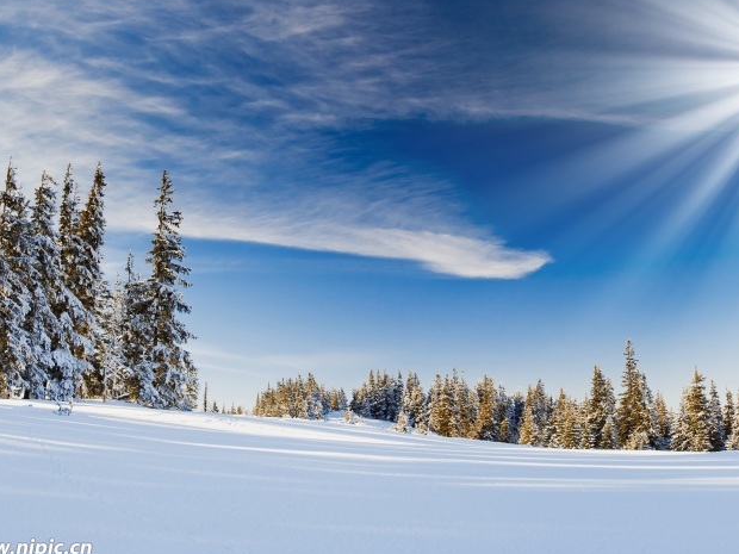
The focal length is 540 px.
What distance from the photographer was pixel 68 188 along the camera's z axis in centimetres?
3654

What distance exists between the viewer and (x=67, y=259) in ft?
117

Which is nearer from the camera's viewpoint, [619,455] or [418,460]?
[418,460]

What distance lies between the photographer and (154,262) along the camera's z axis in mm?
35396

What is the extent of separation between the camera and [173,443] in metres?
12.7

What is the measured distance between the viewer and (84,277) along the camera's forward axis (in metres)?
36.0

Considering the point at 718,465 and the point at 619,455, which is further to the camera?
the point at 619,455

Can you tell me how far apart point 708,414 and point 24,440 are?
5920cm

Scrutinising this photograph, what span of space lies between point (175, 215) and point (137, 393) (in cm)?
1094

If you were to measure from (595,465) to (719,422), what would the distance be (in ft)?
211

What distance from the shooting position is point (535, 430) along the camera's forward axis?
73.7 m

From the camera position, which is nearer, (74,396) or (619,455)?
(619,455)

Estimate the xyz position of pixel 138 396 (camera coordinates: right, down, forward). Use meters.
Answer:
(-12.94, 6.86, 33.93)

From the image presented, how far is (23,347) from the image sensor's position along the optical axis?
32.8m

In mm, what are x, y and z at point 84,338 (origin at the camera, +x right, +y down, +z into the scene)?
(-16581, 3652, 35424)

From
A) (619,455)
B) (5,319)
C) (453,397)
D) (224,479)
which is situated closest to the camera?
(224,479)

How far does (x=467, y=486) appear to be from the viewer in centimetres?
812

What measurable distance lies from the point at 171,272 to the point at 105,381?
8.28m

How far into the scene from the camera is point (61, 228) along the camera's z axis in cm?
3600

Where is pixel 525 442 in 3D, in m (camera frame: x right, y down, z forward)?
(22.39, 23.42, 74.52)

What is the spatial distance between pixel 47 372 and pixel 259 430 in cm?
2143

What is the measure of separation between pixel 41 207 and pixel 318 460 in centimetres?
3026

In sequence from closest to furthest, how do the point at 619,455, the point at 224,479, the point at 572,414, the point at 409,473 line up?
the point at 224,479 → the point at 409,473 → the point at 619,455 → the point at 572,414
